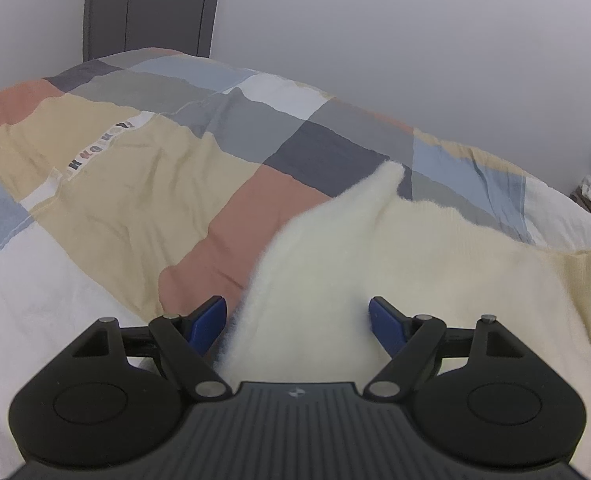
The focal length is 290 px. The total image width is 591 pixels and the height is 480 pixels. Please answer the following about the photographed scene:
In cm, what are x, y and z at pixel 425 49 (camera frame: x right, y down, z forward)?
(43.3, -63.7, 76.4)

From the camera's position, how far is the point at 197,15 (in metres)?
0.90

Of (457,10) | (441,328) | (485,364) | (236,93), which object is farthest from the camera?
(457,10)

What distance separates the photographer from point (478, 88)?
30.43 inches

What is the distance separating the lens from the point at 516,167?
45.0cm

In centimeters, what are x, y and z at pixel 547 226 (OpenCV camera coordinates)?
(44.1, -2.2, 37.7)

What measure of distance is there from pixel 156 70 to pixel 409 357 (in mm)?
676

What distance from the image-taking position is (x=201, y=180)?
290mm

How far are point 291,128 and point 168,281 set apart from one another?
12.21 inches

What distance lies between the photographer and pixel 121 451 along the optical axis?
0.122ft

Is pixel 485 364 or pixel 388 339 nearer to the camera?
pixel 485 364

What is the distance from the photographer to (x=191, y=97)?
1.427ft

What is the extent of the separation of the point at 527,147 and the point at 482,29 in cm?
46.4

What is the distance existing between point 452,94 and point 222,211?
3.144ft

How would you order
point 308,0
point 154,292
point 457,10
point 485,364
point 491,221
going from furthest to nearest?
point 308,0 → point 457,10 → point 491,221 → point 154,292 → point 485,364

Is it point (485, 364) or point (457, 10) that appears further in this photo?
point (457, 10)

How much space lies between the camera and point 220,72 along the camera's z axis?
21.44 inches

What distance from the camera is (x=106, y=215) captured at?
0.730 feet

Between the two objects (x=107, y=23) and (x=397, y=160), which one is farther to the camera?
(x=107, y=23)

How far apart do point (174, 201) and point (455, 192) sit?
0.39m

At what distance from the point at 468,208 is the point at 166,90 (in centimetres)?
53.6

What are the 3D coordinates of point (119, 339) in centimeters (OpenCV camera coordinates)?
(-5.6, 3.2, 7.8)

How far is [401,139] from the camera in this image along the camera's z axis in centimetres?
49.5
